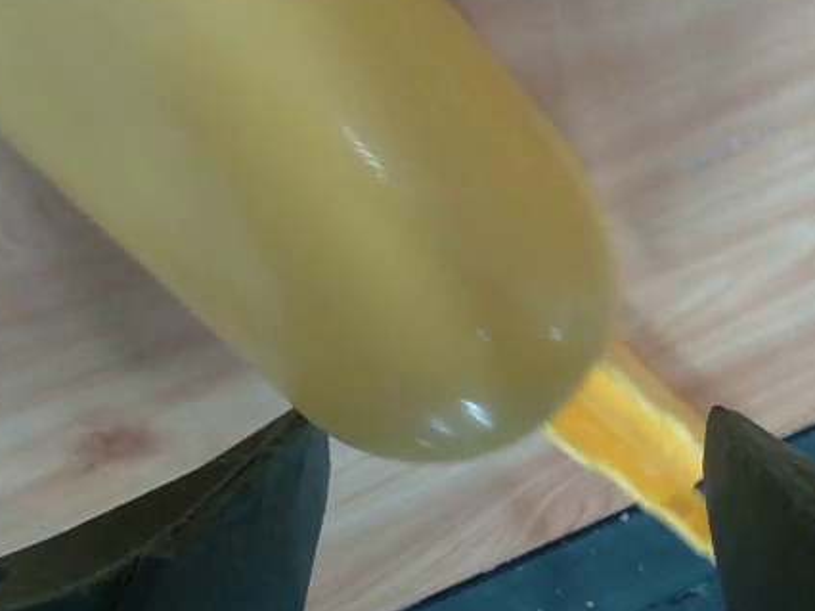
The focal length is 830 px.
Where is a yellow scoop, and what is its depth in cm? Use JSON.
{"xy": [165, 4], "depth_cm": 9.0}
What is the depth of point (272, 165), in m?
0.10
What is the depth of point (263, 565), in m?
0.11
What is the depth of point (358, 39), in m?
0.10
